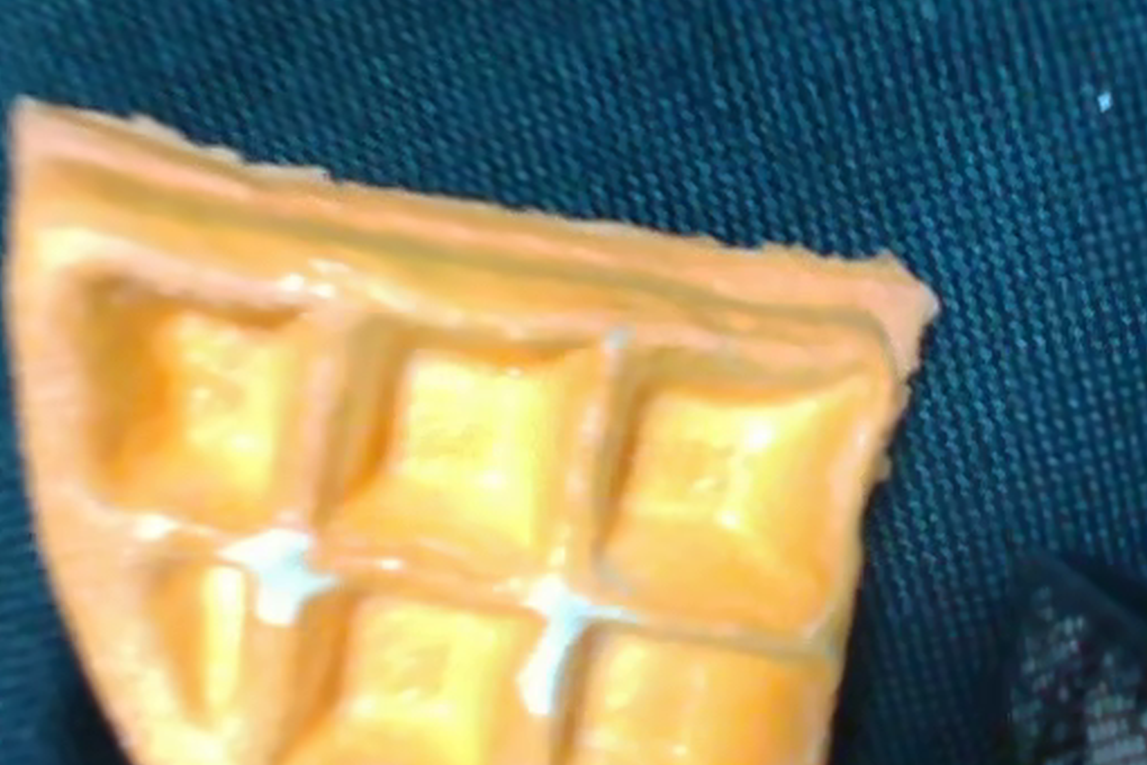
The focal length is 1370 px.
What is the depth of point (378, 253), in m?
0.112
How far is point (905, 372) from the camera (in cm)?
12.1
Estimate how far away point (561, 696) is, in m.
0.114
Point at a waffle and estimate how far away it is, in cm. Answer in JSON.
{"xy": [446, 509], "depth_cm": 11.6}
